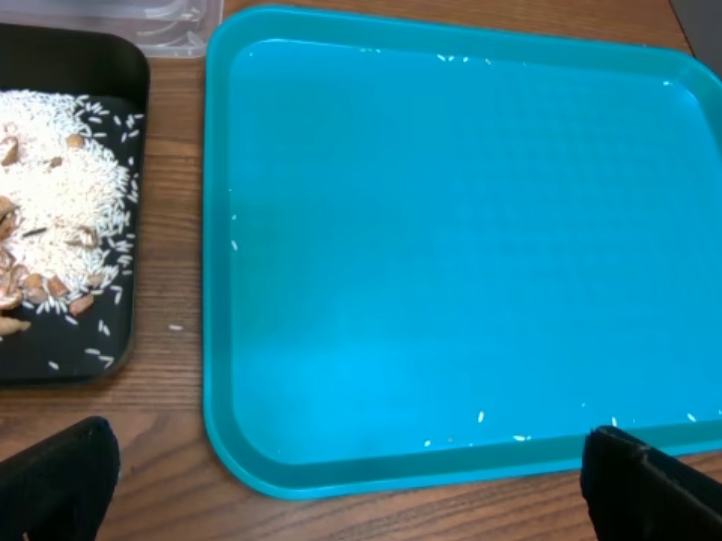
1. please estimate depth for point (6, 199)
Roughly 23.8 cm from the viewpoint.
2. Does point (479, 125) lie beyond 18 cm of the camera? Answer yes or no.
yes
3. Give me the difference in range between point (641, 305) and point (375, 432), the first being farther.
Point (641, 305) is 6.6 cm farther back.
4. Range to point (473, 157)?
The camera is 33.7 cm from point (473, 157).
